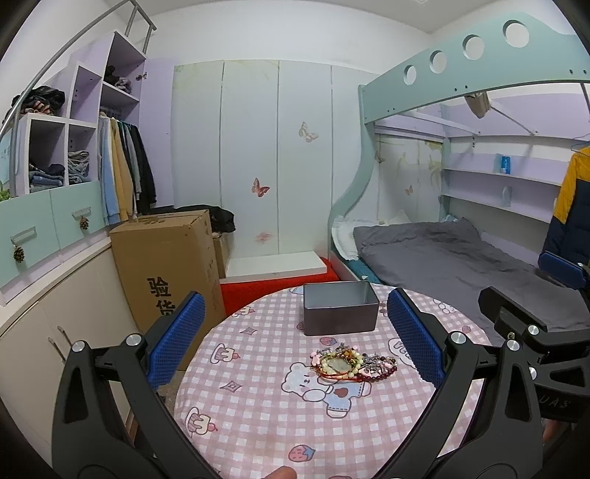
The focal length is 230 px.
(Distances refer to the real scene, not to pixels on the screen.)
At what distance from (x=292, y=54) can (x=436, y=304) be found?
174.5 cm

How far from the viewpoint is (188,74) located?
3.995ft

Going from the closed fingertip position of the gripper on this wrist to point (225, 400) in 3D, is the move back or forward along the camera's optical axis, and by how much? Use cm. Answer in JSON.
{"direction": "forward", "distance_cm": 11.4}

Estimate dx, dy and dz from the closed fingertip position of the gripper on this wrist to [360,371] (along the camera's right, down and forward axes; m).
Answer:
(0.098, 0.189, 0.161)

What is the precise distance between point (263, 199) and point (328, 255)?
2.122 feet

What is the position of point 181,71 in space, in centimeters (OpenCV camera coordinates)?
(-82.6, -112.0, 119.9)

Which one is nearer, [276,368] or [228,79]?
[276,368]

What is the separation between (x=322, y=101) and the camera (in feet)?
4.773

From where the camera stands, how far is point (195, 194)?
1.451m

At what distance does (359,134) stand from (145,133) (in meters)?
1.525

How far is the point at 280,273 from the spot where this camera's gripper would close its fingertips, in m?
1.275

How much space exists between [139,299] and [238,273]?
641mm

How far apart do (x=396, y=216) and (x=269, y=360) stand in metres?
1.699

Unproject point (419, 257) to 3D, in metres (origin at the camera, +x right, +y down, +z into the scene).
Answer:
(0.701, 0.173, 1.159)

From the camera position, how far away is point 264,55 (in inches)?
50.97

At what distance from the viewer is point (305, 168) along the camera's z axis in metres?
1.558

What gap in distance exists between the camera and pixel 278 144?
148.4cm

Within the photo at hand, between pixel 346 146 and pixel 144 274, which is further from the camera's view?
pixel 346 146

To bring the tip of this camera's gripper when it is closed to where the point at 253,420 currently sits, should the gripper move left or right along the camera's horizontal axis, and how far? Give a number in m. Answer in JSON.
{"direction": "left", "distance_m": 0.057}

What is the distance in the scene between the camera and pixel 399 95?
103.1 centimetres

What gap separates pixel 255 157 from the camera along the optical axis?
1478 millimetres

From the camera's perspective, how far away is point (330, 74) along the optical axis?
140.8 cm

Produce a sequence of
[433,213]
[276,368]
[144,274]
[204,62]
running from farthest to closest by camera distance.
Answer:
[433,213], [204,62], [144,274], [276,368]

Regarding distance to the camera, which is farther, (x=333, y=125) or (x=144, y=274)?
(x=333, y=125)

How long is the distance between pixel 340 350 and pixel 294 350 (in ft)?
0.265

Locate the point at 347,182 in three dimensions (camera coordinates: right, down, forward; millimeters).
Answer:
(377, -329, 1639)

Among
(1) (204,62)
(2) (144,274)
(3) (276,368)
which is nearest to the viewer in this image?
(3) (276,368)
